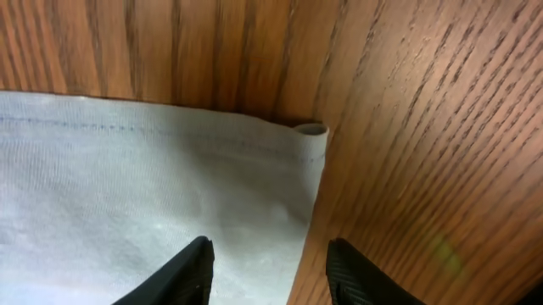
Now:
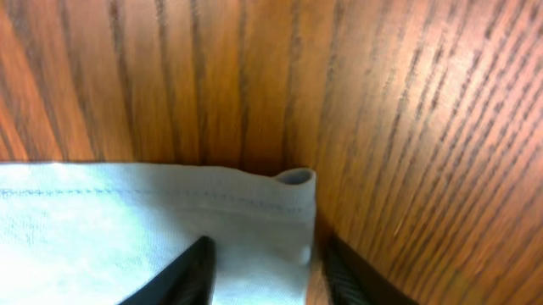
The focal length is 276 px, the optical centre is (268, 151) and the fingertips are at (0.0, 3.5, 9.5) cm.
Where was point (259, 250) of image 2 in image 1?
[267, 198]
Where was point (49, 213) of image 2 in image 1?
[73, 145]
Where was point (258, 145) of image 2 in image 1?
[291, 99]
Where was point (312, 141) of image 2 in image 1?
[341, 101]
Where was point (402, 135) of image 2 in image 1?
[422, 105]
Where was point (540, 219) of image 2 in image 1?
[525, 193]
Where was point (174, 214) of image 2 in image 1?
[191, 157]
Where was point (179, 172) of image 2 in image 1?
[202, 116]
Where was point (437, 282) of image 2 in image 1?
[426, 245]
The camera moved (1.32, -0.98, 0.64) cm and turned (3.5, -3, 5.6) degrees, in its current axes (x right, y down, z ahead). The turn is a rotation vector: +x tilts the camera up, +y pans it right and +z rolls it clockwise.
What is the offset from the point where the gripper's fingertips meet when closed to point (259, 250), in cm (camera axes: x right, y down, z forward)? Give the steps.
Same point in image 1: (267, 198)
Lens distortion: small
Without the rotation = (267, 198) rotated by (-3.5, 3, -5.6) degrees = (287, 215)
Disparity in y = 215 − 250 = -35 px
Pixels from centre = 215 − 151 = 64 px
Depth = (focal length × move down − pixels from centre × move ahead) ÷ disparity = (276 × (-0.98) − 64 × 0.64) ÷ (-35) = (-270.48 − 40.96) ÷ (-35) = -311.44 ÷ (-35) = 8.9 cm
Right of the camera = (x − centre x) × depth ÷ focal length = (259 − 268) × 8.9 ÷ 276 = -0.3 cm
Down from the camera = (y − centre y) × depth ÷ focal length = (250 − 151) × 8.9 ÷ 276 = 3.2 cm
Offset = (right, down, depth) − fingertips = (-0.3, 3.2, 8.9) − (0.0, 3.5, 9.5) = (-0.3, -0.3, -0.6) cm
If I closed now, would that point be between the fingertips? yes
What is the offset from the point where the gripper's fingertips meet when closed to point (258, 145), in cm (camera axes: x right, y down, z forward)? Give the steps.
Same point in image 1: (291, 99)
Lens distortion: small
Without the rotation = (291, 99) rotated by (-3.5, 3, -5.6) degrees = (301, 113)
Disparity in x = 301 − 258 = 43 px
Pixels from centre = 301 − 268 = 33 px
Depth = (focal length × move right − pixels from centre × move ahead) ÷ disparity = (276 × 1.32 − 33 × 0.64) ÷ 43 = (364.32 − 21.12) ÷ 43 = 343.2 ÷ 43 = 8.0 cm
Right of the camera = (x − centre x) × depth ÷ focal length = (258 − 268) × 8.0 ÷ 276 = -0.3 cm
Down from the camera = (y − centre y) × depth ÷ focal length = (145 − 151) × 8.0 ÷ 276 = -0.2 cm
Offset = (right, down, depth) − fingertips = (-0.3, -0.2, 8.0) − (0.0, 3.5, 9.5) = (-0.3, -3.7, -1.5) cm
If I closed now, would that point be between the fingertips? no
